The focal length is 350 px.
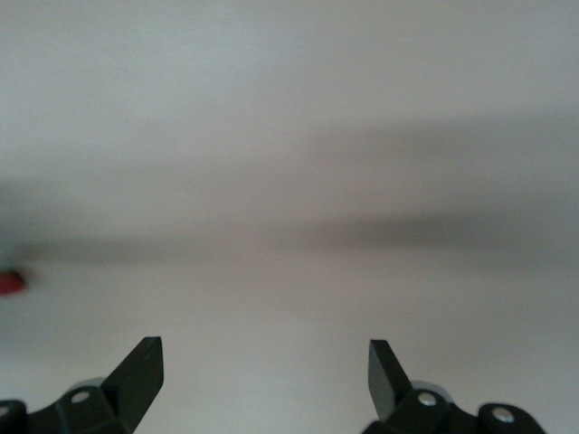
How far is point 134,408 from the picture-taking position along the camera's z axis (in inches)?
4.82

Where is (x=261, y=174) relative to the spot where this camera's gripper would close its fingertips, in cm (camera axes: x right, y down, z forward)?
(-2.0, -10.5, 19.2)

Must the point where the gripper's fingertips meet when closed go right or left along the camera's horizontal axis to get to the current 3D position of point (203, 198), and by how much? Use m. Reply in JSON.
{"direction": "left", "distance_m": 0.083}

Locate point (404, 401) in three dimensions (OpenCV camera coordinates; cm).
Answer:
(3.4, 5.5, 10.4)

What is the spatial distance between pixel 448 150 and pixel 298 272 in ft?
0.651

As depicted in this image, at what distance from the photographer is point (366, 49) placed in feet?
1.007

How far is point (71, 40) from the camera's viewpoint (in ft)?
1.079

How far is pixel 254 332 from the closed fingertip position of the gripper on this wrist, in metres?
0.276

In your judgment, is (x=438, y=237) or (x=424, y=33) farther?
(x=438, y=237)

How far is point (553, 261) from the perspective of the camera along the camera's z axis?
0.358 metres

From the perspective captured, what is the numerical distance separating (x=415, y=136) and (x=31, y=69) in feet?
1.249

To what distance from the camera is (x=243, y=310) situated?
41.6 centimetres

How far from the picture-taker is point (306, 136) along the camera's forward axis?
1.112 feet

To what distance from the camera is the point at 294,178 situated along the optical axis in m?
0.355

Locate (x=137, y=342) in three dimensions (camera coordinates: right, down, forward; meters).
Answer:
(-0.201, 0.161, 0.451)

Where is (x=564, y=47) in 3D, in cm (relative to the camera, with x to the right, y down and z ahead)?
(22.9, -14.4, 29.2)

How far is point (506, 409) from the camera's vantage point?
0.096 meters

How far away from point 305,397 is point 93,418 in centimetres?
40.8

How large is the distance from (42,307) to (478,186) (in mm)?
535

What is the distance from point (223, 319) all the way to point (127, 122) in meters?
0.246

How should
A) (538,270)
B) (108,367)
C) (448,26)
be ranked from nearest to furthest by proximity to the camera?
(448,26) → (538,270) → (108,367)

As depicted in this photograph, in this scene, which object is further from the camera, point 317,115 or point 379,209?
point 379,209

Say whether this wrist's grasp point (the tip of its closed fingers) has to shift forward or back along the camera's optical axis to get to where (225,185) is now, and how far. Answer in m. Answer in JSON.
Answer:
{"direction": "forward", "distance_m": 0.201}

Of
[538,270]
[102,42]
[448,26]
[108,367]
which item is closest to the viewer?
[448,26]

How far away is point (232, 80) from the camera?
1.074 ft

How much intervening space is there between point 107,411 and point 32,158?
37.6cm

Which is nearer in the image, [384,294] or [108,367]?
[384,294]
